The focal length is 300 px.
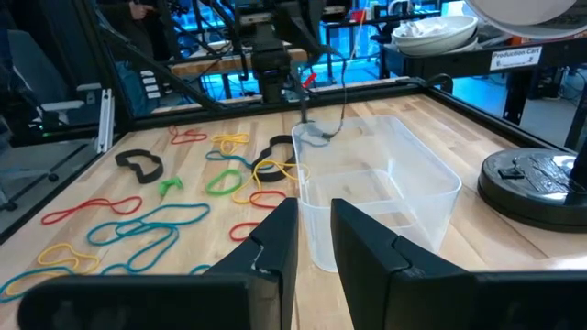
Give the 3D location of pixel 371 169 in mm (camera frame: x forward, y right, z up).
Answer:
(441, 118, -8)

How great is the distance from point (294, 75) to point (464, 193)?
455mm

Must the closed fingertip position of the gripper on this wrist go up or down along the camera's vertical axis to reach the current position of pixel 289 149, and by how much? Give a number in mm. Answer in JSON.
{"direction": "up", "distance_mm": 43}

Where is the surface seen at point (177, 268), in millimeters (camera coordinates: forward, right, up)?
(306, -118, -107)

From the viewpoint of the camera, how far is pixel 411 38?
47.30 inches

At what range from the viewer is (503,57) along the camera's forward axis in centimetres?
116.7

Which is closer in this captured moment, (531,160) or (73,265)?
(73,265)

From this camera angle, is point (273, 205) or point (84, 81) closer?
point (273, 205)

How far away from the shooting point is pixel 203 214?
0.385 m

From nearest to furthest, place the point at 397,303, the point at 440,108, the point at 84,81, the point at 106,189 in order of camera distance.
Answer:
the point at 397,303
the point at 106,189
the point at 440,108
the point at 84,81

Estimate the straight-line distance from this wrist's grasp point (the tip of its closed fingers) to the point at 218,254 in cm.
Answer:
23.9

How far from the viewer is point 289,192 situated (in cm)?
40.7

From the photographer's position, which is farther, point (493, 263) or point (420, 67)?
point (420, 67)

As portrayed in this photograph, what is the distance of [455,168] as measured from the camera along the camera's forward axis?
415 mm

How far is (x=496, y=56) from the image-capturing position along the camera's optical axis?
3.823 feet

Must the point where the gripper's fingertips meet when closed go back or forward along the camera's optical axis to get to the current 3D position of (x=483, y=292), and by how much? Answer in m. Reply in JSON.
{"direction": "back", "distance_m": 0.071}

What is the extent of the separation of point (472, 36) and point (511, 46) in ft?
0.521

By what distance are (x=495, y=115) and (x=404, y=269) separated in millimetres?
580

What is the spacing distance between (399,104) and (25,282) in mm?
695

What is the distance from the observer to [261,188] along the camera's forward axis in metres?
0.427

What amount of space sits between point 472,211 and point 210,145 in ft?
1.486

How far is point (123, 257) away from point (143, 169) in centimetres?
22.9

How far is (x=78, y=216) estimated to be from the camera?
0.410 meters

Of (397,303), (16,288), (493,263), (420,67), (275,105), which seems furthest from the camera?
(420,67)

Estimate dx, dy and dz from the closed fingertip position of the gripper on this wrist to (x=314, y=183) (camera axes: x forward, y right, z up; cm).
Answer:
(31.2, 2.0, -0.9)

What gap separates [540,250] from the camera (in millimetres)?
274

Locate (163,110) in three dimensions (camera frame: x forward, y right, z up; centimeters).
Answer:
(82.0, -35.3, 14.7)
